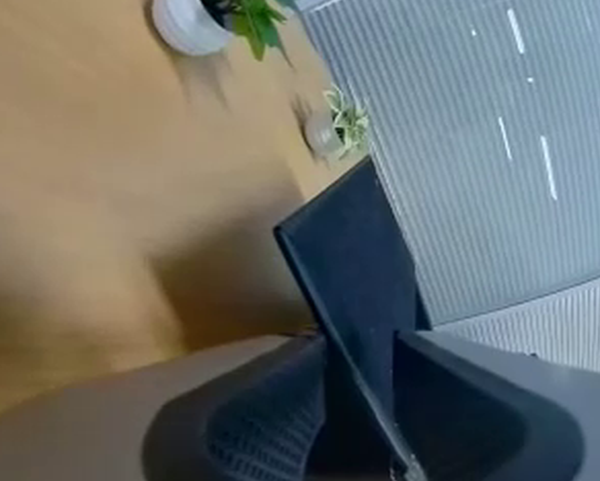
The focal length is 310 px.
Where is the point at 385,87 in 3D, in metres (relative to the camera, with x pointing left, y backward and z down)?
(-0.205, -0.682, -0.379)

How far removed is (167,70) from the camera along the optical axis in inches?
6.93

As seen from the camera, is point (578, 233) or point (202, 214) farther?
point (578, 233)

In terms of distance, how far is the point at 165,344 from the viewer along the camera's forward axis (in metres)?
0.141

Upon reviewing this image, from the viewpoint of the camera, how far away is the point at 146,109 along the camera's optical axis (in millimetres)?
158

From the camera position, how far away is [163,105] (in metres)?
0.170

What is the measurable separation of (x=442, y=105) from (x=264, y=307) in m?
0.690

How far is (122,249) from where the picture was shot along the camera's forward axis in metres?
0.133

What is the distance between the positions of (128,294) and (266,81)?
26.4 cm

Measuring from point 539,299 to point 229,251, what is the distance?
1028mm

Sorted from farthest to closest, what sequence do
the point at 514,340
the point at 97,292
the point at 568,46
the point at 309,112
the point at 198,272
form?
the point at 514,340 > the point at 568,46 > the point at 309,112 > the point at 198,272 > the point at 97,292

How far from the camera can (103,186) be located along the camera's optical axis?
0.424 ft

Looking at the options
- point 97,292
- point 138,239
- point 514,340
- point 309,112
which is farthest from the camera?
point 514,340

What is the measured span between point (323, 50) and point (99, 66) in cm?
69.4

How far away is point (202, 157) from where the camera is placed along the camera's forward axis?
195 millimetres

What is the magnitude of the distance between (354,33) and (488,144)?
44.6 centimetres

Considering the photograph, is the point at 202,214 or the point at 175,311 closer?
the point at 175,311

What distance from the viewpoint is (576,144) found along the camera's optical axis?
0.582 meters

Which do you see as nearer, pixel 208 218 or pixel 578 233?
pixel 208 218

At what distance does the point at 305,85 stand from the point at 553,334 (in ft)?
3.713

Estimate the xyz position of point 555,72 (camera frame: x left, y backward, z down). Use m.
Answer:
(-0.614, -0.518, -0.394)

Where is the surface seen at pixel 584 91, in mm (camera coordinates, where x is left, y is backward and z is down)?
(-704, -511, -355)

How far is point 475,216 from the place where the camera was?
76.8 centimetres
